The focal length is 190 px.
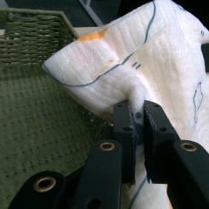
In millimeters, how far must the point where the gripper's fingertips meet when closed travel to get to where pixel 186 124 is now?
32

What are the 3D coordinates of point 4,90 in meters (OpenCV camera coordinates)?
(-0.165, -0.022, 0.325)

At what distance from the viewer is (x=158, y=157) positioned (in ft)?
0.244

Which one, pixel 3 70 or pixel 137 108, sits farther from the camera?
pixel 3 70

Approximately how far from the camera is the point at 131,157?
0.077m

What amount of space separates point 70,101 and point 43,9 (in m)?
1.568

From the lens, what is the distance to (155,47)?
110 mm

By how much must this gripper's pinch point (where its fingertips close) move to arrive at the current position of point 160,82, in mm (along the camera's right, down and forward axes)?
(14, -20, -1)

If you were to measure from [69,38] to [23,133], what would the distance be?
0.545 feet

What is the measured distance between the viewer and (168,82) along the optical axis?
4.35 inches

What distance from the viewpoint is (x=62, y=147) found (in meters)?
0.299

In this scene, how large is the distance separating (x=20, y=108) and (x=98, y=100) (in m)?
0.254

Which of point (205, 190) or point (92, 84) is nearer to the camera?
point (205, 190)

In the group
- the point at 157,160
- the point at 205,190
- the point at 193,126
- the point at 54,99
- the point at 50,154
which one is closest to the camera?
the point at 205,190

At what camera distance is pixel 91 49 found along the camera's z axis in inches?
3.81

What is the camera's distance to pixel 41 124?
1.017 ft

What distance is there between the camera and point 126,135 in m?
0.076

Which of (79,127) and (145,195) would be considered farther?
(79,127)

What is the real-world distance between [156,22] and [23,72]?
0.305m

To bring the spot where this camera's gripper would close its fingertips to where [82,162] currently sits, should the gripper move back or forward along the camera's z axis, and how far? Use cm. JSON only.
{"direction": "forward", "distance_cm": 18.5}

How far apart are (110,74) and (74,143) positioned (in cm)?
23.3

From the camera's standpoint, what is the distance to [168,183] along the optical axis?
0.074 m

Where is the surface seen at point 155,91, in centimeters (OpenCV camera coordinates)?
(3.0, -0.7, 10.8)

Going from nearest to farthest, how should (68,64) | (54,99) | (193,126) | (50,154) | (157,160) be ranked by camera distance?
(157,160) < (68,64) < (193,126) < (50,154) < (54,99)

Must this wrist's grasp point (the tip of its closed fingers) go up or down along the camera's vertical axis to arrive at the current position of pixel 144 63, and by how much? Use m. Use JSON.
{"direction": "up", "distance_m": 0.030}

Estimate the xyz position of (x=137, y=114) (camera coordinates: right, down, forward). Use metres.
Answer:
(0.017, 0.005, 0.095)
